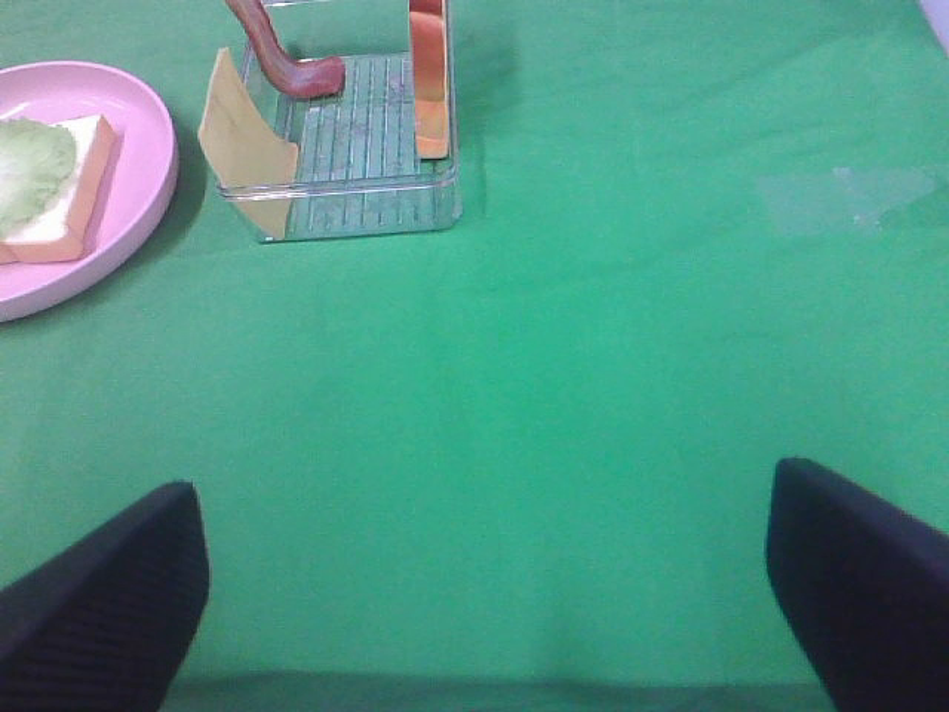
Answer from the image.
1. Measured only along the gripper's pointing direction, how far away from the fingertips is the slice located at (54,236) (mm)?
Around 314 mm.
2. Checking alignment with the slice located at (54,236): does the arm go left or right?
Left.
